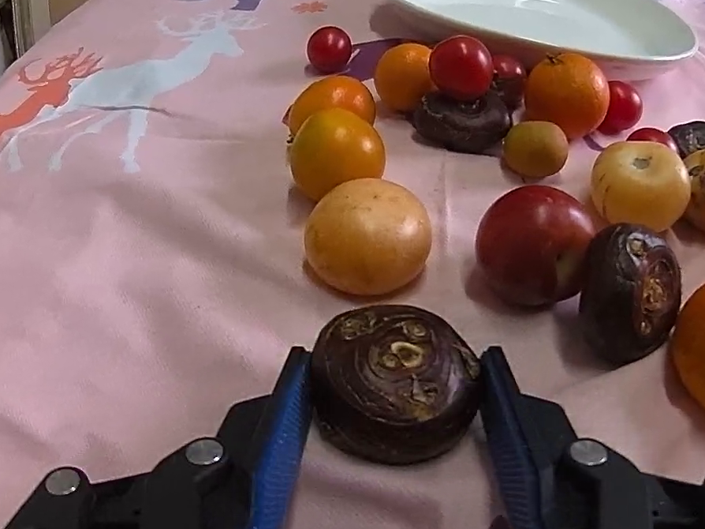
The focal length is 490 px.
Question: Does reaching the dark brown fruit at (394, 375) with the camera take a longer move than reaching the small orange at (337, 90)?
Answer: no

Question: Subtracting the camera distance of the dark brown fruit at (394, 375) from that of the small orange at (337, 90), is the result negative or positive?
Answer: positive

